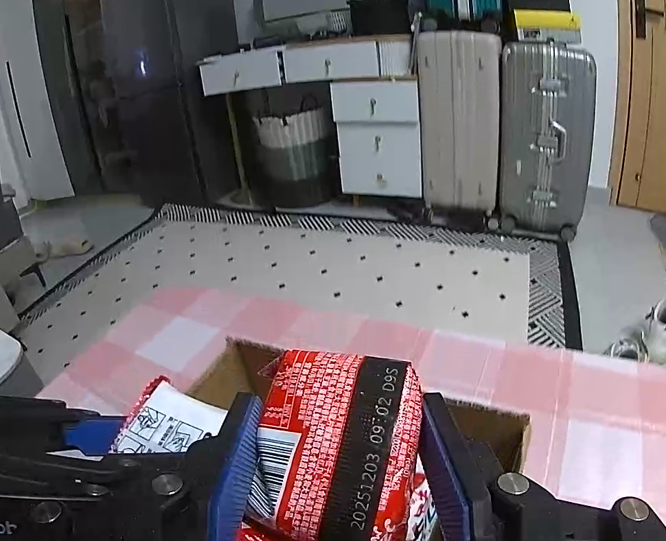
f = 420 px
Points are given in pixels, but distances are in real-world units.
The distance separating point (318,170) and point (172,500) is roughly 2.2 metres.
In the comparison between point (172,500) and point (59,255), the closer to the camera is point (172,500).
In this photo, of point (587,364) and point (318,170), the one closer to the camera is point (587,364).
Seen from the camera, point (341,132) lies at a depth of 1.9 metres.
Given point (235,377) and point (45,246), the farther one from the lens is point (45,246).
